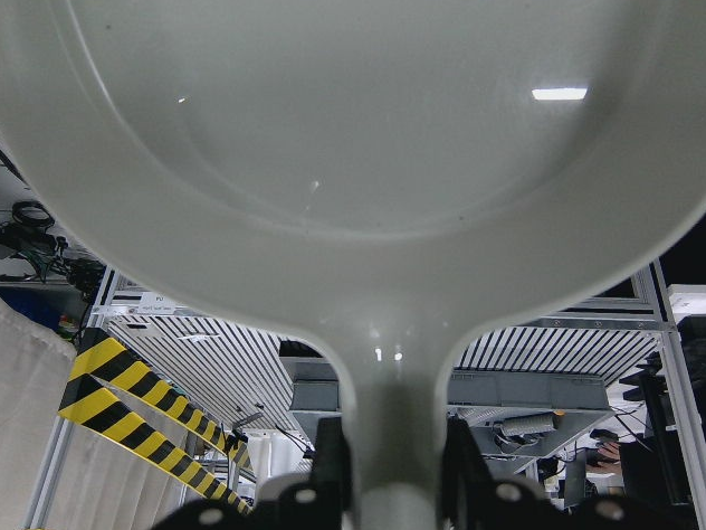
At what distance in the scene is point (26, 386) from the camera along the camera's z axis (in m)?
1.732

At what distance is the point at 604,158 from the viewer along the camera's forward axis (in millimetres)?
173

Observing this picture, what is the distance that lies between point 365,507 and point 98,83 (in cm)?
15.1

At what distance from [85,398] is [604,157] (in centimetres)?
110.5

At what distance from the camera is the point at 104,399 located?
1.104 metres

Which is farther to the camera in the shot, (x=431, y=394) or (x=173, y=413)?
(x=173, y=413)

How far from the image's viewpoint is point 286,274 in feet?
0.535

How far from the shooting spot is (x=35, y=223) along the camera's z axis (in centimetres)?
206.5

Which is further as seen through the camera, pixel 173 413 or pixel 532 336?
pixel 173 413

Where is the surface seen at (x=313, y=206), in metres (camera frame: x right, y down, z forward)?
(-0.014, -0.021, 0.188)

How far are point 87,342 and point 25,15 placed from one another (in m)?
1.048

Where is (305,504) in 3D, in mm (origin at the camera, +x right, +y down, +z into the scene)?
(-10, 51, 110)

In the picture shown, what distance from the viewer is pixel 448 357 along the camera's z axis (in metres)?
0.141

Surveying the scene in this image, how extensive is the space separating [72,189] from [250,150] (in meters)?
0.062

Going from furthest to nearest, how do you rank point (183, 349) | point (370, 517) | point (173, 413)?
1. point (173, 413)
2. point (183, 349)
3. point (370, 517)

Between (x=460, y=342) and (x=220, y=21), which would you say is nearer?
(x=460, y=342)

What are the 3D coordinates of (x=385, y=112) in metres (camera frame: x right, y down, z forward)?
(0.012, -0.053, 0.182)

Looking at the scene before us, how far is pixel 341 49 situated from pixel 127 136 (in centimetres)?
7.7

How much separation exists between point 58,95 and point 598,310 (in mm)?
1060

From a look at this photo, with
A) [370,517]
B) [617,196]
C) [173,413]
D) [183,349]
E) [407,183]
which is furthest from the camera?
[173,413]

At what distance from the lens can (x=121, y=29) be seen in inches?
6.58

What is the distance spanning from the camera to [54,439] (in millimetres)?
967

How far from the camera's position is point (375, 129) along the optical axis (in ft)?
0.603
